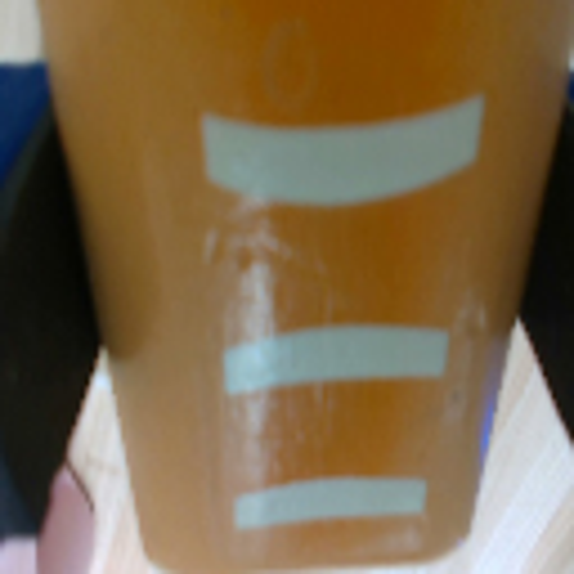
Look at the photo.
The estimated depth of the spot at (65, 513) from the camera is 39.0 cm.
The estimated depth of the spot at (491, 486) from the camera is 39.5 cm.
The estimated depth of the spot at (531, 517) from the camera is 40.2 cm.
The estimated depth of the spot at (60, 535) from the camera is 38.0 cm.
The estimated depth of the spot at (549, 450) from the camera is 38.6 cm.
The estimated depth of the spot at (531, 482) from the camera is 39.4 cm.
